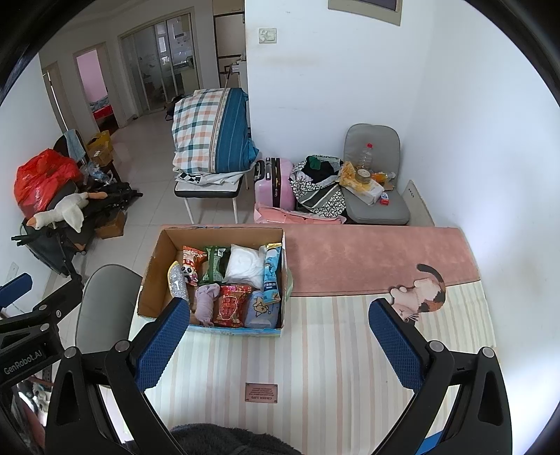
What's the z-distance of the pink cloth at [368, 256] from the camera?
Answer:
Maybe 24.2 in.
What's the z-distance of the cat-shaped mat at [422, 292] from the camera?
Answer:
Maybe 21.1 in.
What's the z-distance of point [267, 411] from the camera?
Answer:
Maybe 14.7 in.
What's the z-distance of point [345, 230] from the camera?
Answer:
Maybe 26.5 in.
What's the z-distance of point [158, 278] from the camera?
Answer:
Maybe 19.8 in.
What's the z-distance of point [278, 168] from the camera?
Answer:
Maybe 48.4 in.
